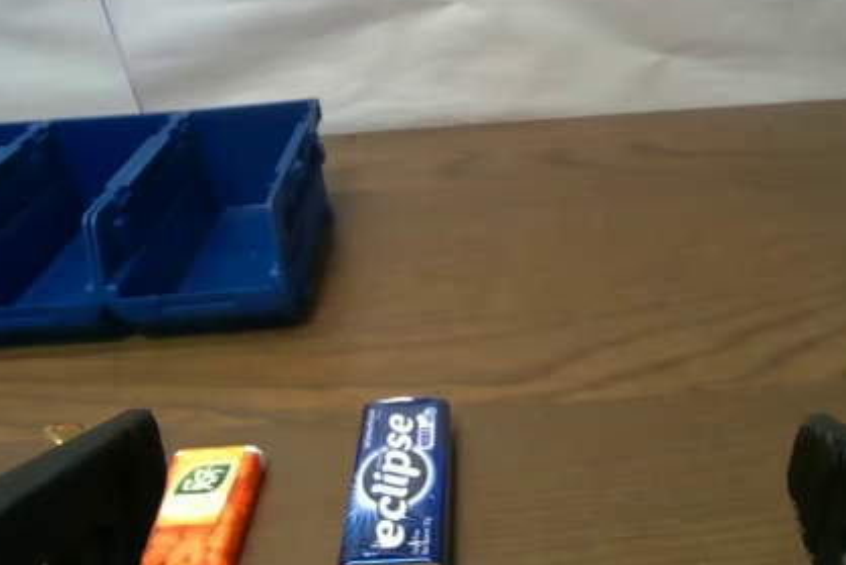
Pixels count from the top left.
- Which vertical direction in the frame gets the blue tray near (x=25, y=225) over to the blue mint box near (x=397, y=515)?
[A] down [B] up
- A
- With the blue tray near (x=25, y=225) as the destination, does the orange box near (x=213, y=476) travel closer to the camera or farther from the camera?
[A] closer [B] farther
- B
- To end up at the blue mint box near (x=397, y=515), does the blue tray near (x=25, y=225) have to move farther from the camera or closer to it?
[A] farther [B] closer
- B
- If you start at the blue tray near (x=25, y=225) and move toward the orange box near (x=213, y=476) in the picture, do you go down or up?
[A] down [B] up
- A
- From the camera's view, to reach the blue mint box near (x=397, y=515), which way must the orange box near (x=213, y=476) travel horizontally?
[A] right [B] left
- A
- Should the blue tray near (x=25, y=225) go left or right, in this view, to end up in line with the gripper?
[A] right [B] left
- A
